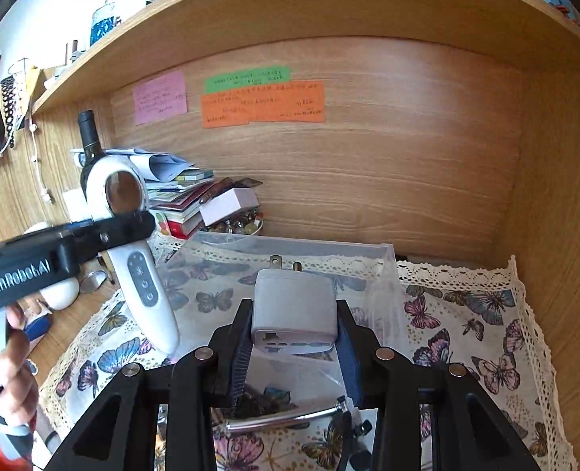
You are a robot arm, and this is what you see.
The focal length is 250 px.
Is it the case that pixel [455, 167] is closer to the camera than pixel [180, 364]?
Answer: no
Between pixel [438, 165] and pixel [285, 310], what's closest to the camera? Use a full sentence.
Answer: When pixel [438, 165] and pixel [285, 310] are compared by distance to the camera, the closer is pixel [285, 310].
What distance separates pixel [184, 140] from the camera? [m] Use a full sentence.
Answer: The distance between the camera and pixel [184, 140] comes out to 0.404 metres.
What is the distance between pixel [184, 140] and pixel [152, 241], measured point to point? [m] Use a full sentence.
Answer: The straight-line distance between pixel [184, 140] and pixel [152, 241] is 0.191 metres.
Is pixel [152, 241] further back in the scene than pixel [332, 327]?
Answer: yes
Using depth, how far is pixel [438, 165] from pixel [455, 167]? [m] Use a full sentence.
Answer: Taking depth into account, pixel [438, 165] and pixel [455, 167] are 0.029 metres apart.
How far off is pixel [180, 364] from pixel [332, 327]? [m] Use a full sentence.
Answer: The Euclidean distance from pixel [332, 327] to pixel [180, 364] measures 0.060 metres.
